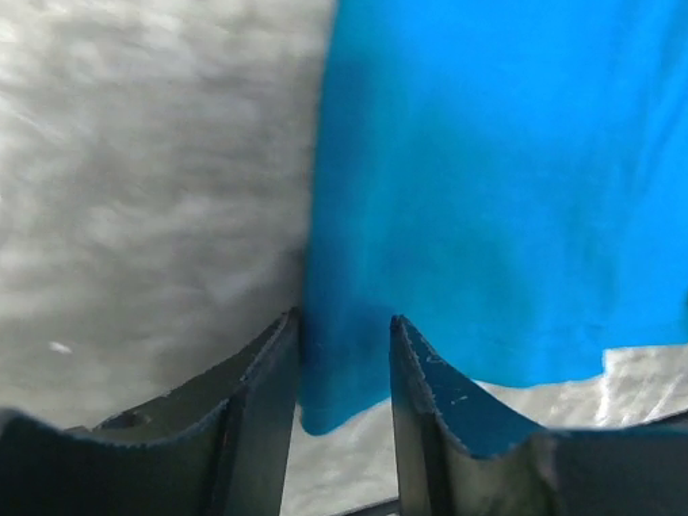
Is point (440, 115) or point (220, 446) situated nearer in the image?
point (220, 446)

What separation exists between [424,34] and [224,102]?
56 mm

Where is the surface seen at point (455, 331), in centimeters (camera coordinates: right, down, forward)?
(3.8, 2.5, 18.1)

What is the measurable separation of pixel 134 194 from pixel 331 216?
0.050m

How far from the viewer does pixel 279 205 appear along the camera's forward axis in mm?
139

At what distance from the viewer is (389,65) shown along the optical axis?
0.448 ft

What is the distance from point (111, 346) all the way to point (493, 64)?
0.129 metres

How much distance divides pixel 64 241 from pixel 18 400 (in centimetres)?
4.1

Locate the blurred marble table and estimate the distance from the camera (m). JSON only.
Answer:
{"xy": [110, 178], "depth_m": 0.119}

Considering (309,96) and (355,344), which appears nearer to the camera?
(309,96)

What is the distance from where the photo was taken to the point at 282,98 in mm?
129

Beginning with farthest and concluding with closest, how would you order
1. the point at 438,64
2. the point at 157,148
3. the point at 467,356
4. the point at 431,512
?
the point at 467,356 > the point at 438,64 > the point at 157,148 > the point at 431,512

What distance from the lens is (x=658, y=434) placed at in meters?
0.032

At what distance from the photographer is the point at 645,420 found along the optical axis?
0.889ft

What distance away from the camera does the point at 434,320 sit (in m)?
0.175

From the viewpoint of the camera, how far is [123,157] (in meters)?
0.119

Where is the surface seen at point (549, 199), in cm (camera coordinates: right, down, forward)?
(7.1, -2.0, 18.1)

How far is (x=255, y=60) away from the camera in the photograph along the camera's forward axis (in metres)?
0.123
